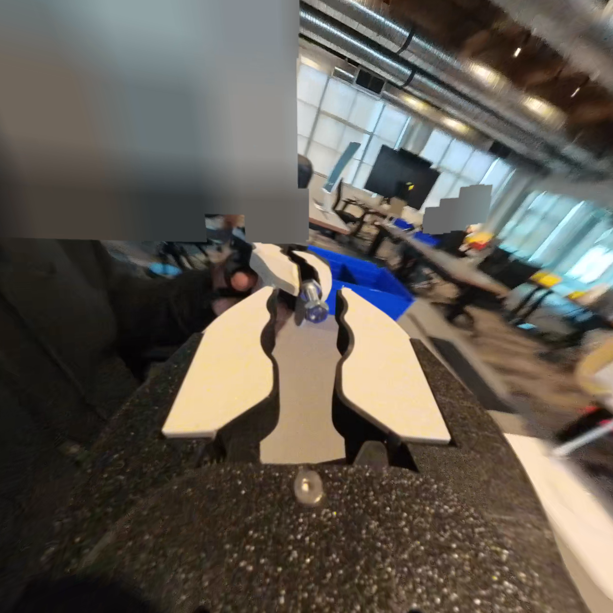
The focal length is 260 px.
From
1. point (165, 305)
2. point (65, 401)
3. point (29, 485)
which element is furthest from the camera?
point (165, 305)

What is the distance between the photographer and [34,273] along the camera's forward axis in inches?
8.88

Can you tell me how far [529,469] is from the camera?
0.449 meters

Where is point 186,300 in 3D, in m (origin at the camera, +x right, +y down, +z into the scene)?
(-0.173, -0.008, 0.369)

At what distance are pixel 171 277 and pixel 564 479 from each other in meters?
0.752

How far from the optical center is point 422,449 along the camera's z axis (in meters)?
0.059

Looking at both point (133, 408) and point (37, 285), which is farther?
point (37, 285)

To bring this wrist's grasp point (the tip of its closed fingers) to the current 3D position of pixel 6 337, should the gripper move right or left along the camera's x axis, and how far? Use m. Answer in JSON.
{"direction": "left", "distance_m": 0.220}

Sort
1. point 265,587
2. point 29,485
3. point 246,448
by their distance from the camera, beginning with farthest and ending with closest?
point 29,485 > point 246,448 > point 265,587

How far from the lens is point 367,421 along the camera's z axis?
6.5cm

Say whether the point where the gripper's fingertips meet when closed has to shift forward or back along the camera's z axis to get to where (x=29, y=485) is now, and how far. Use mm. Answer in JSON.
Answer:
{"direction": "forward", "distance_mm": 36}

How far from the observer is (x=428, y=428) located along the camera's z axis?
0.063 m

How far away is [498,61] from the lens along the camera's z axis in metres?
3.914

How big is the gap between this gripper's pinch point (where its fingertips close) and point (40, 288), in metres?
0.249

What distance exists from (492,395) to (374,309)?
696 millimetres

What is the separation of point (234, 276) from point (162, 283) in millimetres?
251

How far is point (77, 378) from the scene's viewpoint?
0.242 m

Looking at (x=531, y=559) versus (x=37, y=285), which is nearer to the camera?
(x=531, y=559)

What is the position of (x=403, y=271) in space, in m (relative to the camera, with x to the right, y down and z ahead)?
(1.380, -0.495, 3.674)

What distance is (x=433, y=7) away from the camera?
3441 millimetres

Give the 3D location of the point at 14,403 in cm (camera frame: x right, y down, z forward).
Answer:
(-20.5, 6.8, 18.1)

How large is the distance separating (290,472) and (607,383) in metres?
0.678

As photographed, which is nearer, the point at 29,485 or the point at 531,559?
the point at 531,559

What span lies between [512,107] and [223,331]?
615.5 centimetres

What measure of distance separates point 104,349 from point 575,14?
11.352 feet

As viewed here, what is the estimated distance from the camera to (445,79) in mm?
3981

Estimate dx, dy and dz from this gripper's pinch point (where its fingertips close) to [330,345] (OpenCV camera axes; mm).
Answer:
(54, 95, 415)
